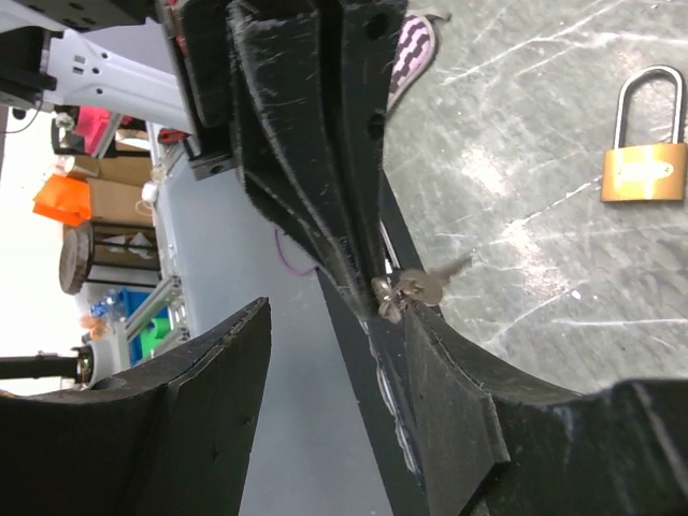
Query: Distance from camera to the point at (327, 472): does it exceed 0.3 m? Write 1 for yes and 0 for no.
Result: 1
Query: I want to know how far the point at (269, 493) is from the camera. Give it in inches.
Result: 25.0 in
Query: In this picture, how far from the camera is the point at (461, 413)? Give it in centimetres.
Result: 7.1 cm
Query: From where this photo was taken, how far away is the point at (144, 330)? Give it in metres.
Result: 0.985 m
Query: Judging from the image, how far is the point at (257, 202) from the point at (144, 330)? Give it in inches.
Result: 36.9 in
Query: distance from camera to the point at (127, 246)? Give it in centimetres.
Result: 223.1 cm
